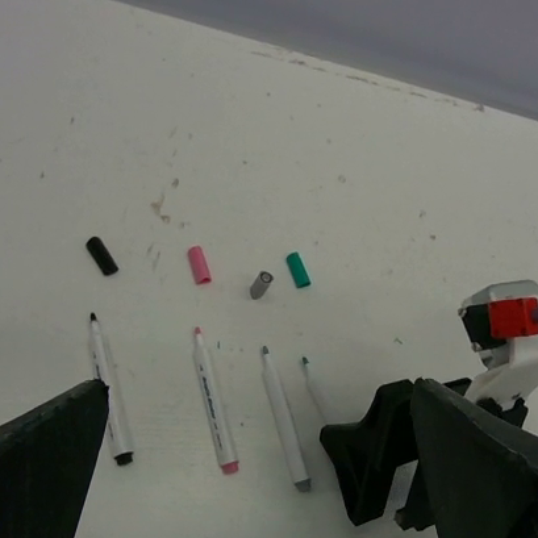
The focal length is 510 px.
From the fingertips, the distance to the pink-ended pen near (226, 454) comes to 233mm.
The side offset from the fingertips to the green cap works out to 9mm right.
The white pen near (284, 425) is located 251mm from the end effector's fingertips.
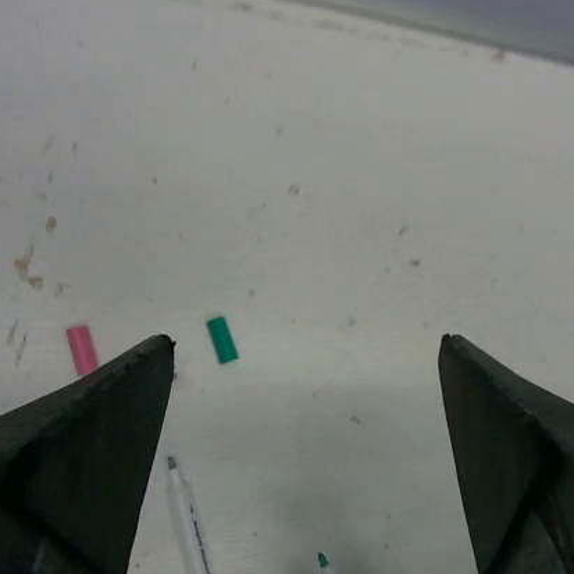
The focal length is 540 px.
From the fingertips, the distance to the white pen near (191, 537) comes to 251mm.
